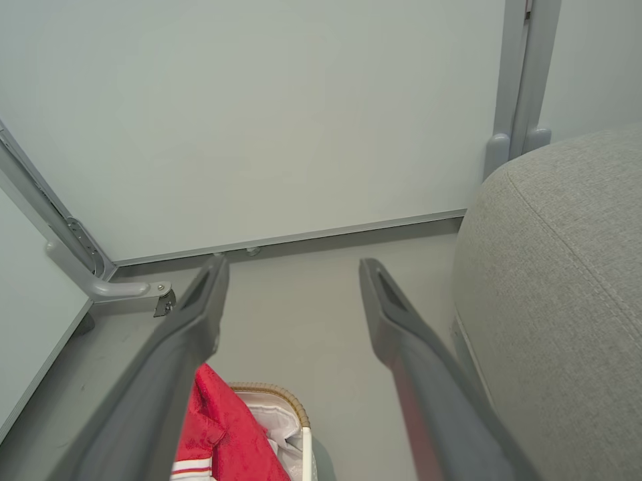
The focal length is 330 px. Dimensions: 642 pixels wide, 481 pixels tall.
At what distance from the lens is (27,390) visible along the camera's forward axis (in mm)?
551

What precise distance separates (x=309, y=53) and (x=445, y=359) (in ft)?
1.87

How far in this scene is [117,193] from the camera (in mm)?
698

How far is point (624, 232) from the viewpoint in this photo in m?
0.26

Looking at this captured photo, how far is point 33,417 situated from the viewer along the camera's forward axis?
597 millimetres

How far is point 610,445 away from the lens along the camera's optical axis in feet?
0.70

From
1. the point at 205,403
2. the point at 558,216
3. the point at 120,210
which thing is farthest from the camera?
the point at 120,210

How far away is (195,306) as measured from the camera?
8.4 centimetres

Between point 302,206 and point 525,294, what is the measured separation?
49.0 cm

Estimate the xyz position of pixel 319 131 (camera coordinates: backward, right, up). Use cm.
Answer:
(-61.8, -0.3, 20.6)

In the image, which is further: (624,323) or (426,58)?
(426,58)

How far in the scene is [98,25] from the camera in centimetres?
48.5

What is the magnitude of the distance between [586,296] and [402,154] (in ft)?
1.47

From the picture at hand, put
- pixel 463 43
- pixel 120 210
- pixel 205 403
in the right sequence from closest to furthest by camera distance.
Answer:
pixel 205 403
pixel 463 43
pixel 120 210

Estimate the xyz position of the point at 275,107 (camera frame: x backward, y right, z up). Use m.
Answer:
(-0.588, -0.081, 0.242)

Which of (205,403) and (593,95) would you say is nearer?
(205,403)

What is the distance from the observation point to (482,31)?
524mm

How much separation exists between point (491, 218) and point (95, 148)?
28.34 inches

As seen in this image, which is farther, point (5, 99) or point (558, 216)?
point (5, 99)

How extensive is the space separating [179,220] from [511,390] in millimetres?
690

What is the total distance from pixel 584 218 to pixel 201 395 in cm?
41.8

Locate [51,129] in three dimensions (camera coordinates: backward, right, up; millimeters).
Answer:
(-597, -549, 229)

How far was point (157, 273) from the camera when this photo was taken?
0.88 metres
